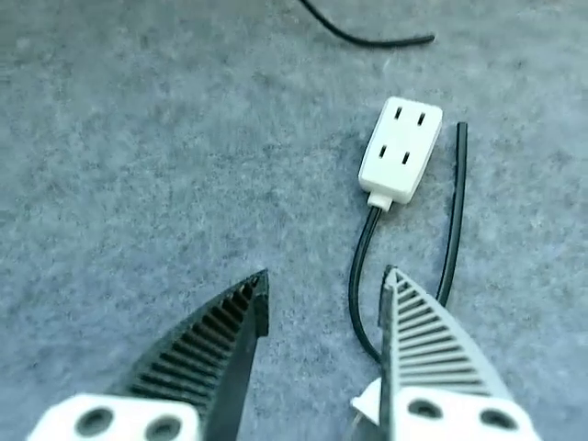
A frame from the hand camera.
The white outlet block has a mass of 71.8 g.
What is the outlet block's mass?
The outlet block's mass is 71.8 g.
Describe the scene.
A white outlet block with a black cord lies on a mottled blue-grey surface. More black cord is visible beside it and at the top of the view. Two ribbed gripper fingers, one dark and one lighter grey, reach in from the bottom.
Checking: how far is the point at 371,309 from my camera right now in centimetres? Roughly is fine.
20
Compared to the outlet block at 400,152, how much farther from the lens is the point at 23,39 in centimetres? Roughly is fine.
4
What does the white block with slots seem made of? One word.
Plastic
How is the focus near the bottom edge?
Soft and slightly blurry
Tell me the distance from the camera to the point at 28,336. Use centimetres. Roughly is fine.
19
